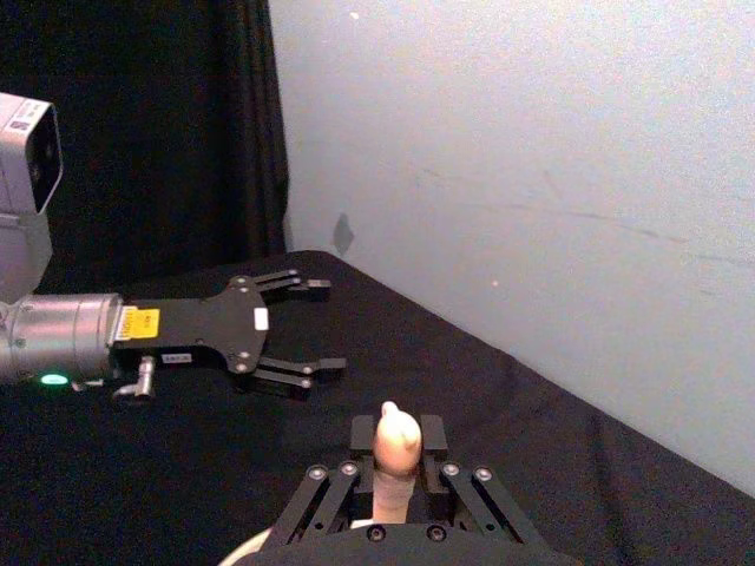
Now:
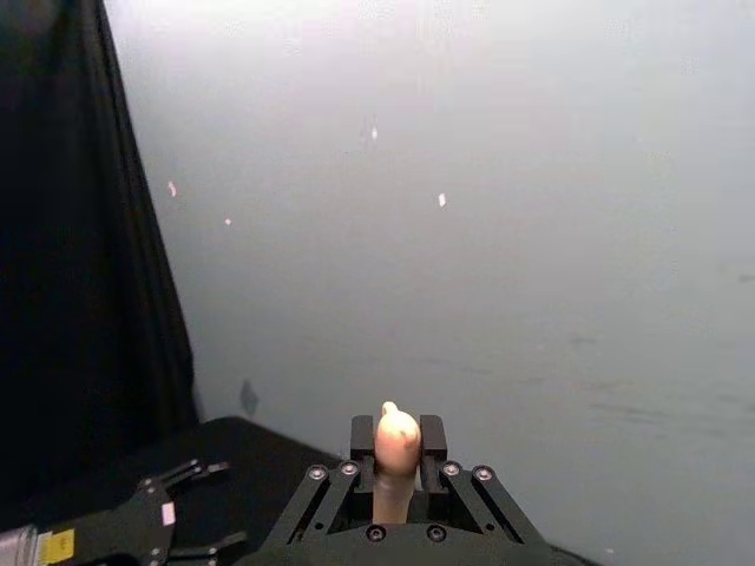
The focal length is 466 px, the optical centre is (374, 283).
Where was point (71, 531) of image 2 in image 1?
[156, 310]
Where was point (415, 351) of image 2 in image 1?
[573, 204]
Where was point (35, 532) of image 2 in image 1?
[120, 302]
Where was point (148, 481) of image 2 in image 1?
[241, 280]
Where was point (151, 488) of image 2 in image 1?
[244, 288]
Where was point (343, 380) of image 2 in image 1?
[462, 228]
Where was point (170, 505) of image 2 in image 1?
[264, 310]
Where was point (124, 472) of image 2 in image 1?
[212, 279]
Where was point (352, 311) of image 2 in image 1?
[496, 143]
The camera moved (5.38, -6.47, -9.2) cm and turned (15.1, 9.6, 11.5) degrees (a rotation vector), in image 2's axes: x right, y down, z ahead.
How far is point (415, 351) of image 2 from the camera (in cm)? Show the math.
In image 1: (573, 204)
Lens distortion: small
Without the rotation = (573, 204) rotated by (-15.1, -9.6, -11.5) degrees = (477, 300)
Parallax in x = 477 - 415 = 62 px
Pixels from centre = 477 - 374 = 103 px
Depth = (focal length · move right - pixels from centre · move ahead) / parallax = (466 · 5.38 - 103 · (-9.2)) / 62 = (2507.08 - (-947.6)) / 62 = 3454.68 / 62 = 55.7 cm
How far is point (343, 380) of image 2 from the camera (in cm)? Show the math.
In image 1: (462, 228)
Lens distortion: small
Without the rotation = (462, 228) rotated by (-15.1, -9.6, -11.5) degrees = (383, 342)
Parallax in x = 383 - 343 = 40 px
Pixels from centre = 383 - 374 = 9 px
Depth = (focal length · move right - pixels from centre · move ahead) / parallax = (466 · 5.38 - 9 · (-9.2)) / 40 = (2507.08 - (-82.8)) / 40 = 2589.88 / 40 = 64.7 cm
